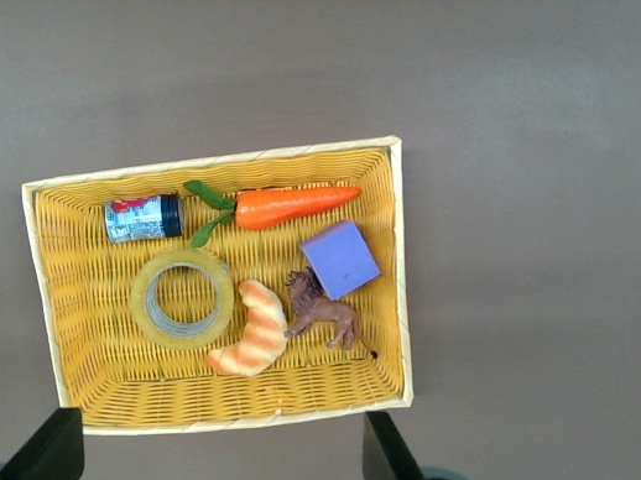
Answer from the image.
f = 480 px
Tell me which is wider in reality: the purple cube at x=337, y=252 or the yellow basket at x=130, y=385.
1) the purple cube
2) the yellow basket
2) the yellow basket

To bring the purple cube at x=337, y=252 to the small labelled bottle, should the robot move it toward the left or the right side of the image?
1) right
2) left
2) left

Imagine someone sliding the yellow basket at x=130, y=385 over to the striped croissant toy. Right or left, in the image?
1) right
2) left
1) right

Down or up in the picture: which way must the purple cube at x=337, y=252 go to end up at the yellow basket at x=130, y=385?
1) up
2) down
2) down

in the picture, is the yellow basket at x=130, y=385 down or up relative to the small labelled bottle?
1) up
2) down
2) down

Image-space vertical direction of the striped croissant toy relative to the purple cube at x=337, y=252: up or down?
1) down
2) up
1) down

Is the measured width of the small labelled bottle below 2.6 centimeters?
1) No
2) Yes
1) No

